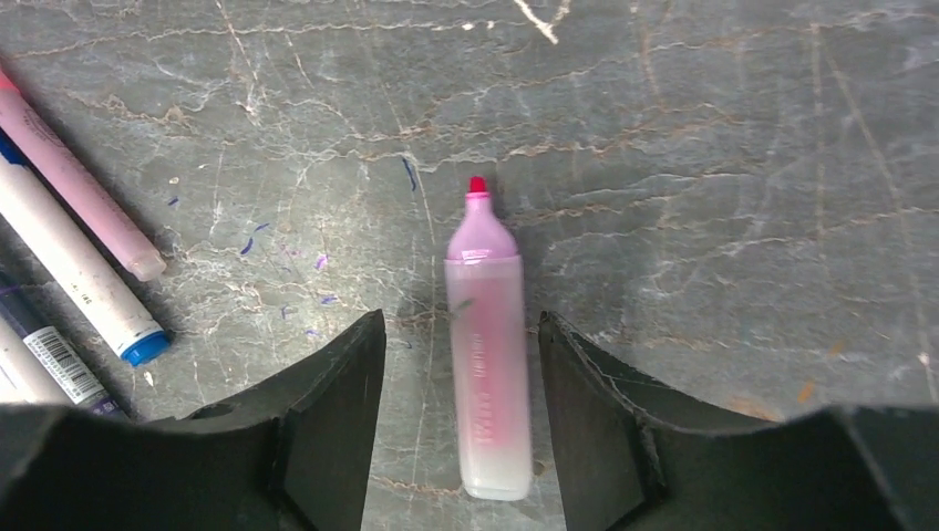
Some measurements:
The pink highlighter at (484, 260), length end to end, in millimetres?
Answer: 102 millimetres
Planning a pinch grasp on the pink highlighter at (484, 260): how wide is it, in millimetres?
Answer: 23 millimetres
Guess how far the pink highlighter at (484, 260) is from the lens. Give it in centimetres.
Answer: 14.3 centimetres
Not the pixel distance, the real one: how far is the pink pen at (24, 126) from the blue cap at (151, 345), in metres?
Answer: 0.087 metres
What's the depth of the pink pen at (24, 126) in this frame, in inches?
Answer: 6.4 inches
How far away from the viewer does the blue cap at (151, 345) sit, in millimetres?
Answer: 166 millimetres
